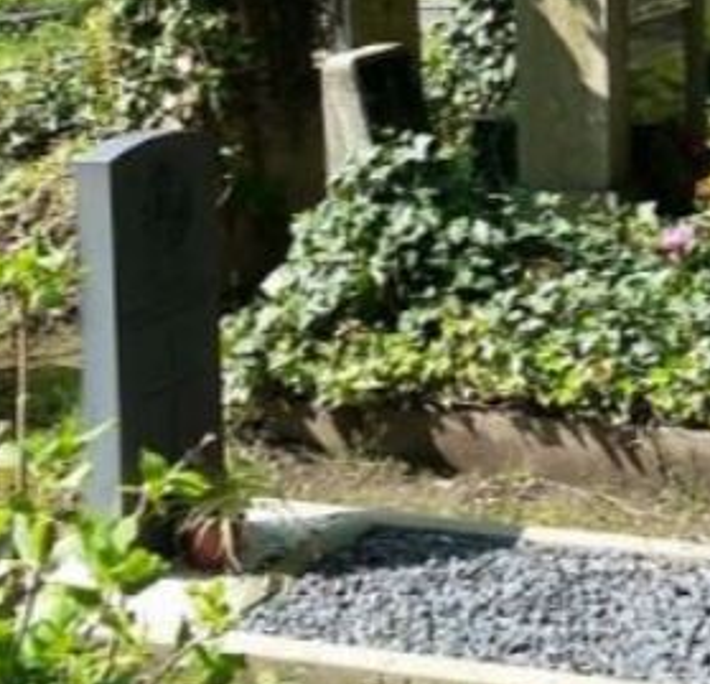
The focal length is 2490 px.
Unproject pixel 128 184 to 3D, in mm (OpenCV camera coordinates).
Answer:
(-538, -376, 5968)

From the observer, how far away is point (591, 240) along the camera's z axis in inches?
319

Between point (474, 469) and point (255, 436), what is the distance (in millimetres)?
729

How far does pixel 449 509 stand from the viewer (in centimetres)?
711

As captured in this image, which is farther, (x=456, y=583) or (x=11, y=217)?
(x=11, y=217)

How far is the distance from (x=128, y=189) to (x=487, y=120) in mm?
4458

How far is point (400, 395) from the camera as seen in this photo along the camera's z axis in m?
7.44

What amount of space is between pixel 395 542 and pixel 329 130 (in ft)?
8.97

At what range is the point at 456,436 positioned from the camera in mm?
7360

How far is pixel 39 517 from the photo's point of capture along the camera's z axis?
12.4ft

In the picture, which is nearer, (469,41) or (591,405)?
(591,405)

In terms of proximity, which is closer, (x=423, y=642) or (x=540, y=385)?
(x=423, y=642)

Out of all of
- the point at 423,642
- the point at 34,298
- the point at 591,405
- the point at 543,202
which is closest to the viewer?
the point at 34,298

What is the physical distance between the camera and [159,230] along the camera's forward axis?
20.1 feet

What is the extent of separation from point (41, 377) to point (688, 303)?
102 inches

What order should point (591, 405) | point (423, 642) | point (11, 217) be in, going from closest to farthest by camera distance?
point (423, 642)
point (591, 405)
point (11, 217)

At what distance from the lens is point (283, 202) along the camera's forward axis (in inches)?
357

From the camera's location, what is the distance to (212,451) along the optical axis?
6469 millimetres

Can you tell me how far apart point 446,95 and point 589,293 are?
3.97 m

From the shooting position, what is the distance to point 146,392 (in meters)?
6.13

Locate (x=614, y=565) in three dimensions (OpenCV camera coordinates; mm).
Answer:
(644, 556, 6189)

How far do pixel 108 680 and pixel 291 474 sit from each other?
3.71 metres

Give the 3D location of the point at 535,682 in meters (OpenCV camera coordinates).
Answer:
(0.39, 0.73, 5.33)
